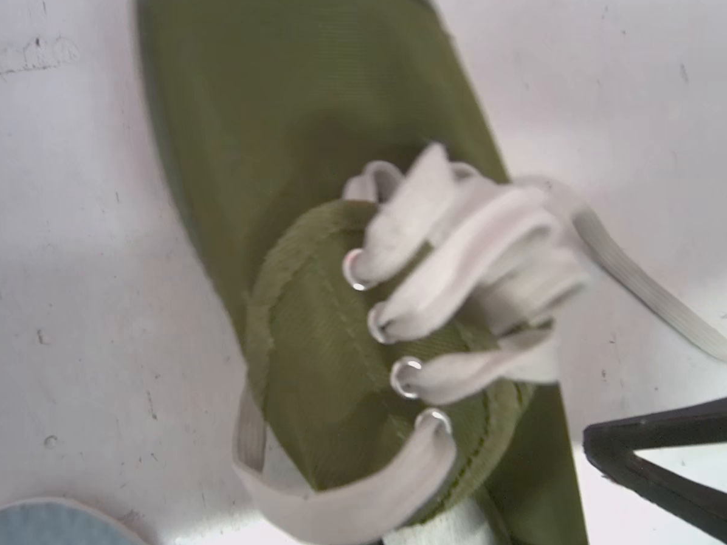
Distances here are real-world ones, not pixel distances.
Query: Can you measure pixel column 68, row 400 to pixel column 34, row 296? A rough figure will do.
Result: About 0.03 metres.
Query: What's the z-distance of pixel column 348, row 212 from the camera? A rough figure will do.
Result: About 0.09 metres.
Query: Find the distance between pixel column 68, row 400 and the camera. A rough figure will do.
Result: About 0.12 metres.
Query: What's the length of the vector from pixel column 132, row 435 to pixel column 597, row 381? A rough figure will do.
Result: About 0.18 metres.
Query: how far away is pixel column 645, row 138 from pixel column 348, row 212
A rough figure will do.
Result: About 0.19 metres.
